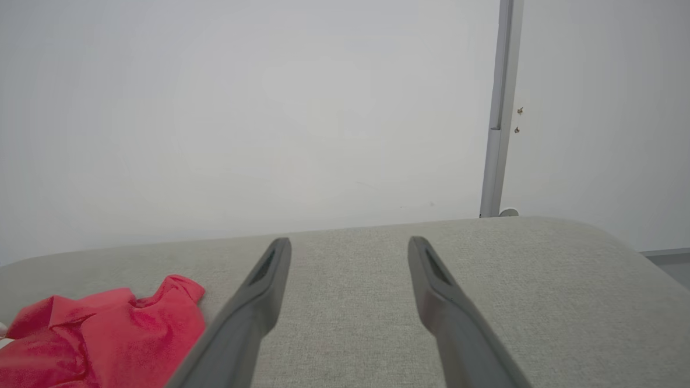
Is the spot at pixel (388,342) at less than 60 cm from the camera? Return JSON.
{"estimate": true}
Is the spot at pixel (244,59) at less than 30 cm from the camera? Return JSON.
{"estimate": false}
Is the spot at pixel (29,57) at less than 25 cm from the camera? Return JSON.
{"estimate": false}
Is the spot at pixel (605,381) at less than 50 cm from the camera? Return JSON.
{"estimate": true}
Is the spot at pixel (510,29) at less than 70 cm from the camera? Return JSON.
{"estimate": true}
